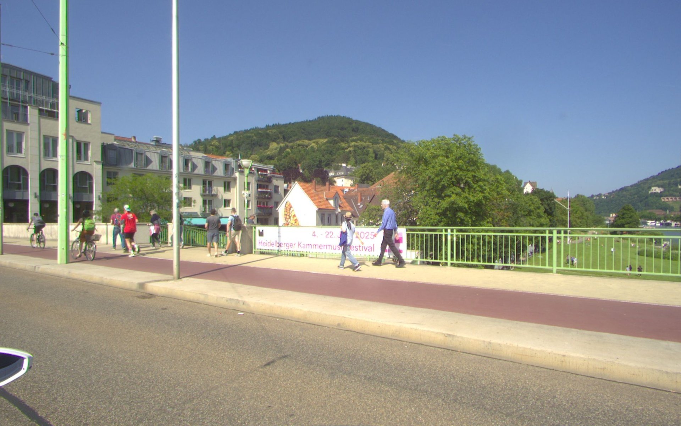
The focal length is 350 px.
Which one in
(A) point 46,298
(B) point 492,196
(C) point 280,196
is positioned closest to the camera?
(A) point 46,298

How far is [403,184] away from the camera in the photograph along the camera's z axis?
32270 mm

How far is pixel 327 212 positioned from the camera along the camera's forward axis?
175 ft

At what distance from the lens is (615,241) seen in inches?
296

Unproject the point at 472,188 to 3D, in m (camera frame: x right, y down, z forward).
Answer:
(11.05, -2.53, 29.22)

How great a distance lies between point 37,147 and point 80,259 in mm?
34213

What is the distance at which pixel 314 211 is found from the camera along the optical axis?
50.5 metres

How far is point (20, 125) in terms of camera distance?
35.0 metres

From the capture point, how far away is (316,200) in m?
51.8

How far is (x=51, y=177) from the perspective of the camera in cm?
3749

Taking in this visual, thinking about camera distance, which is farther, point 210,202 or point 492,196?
point 210,202

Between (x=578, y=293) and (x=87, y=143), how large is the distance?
4879cm

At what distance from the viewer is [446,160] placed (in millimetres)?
28031

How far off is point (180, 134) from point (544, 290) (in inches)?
327

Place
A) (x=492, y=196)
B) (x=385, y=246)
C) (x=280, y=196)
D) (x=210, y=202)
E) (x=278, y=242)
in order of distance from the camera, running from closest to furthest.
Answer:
1. (x=385, y=246)
2. (x=278, y=242)
3. (x=492, y=196)
4. (x=210, y=202)
5. (x=280, y=196)

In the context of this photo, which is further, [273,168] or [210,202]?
[273,168]

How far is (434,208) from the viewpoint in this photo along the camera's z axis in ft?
97.6

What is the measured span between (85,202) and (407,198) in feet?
129

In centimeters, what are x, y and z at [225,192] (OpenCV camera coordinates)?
(-1804, -405, 5413)

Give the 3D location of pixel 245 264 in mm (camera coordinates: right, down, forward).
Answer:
(-2844, 1280, 10364)

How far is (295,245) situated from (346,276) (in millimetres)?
4357

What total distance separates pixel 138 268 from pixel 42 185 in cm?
3741

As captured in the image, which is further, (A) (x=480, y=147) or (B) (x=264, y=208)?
(B) (x=264, y=208)
